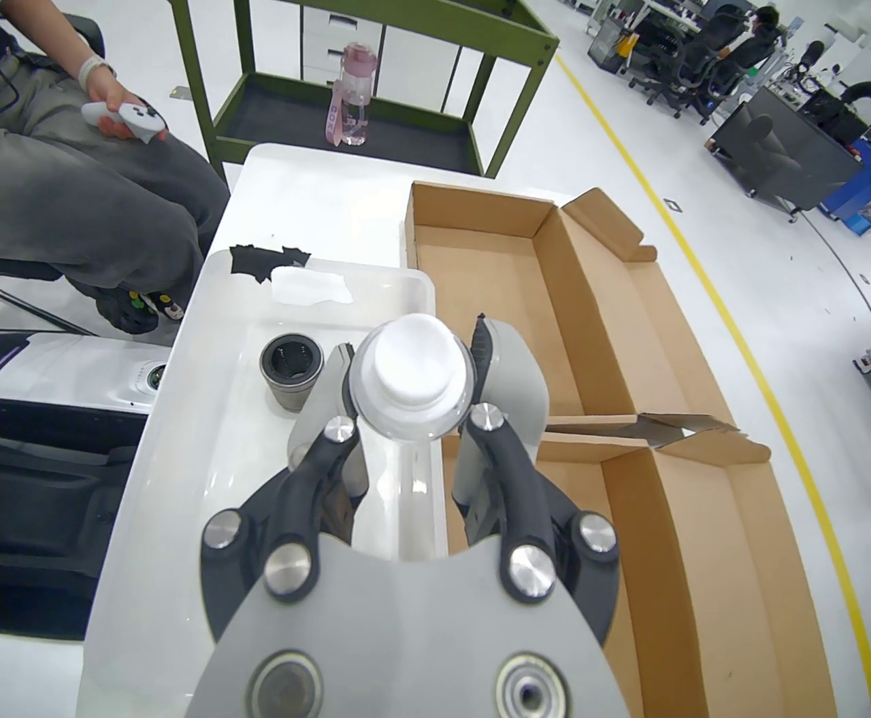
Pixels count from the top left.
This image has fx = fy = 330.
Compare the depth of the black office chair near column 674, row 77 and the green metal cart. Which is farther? the black office chair
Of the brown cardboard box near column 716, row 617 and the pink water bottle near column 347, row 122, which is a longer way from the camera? the pink water bottle
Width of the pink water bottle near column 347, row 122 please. 3.6 inches
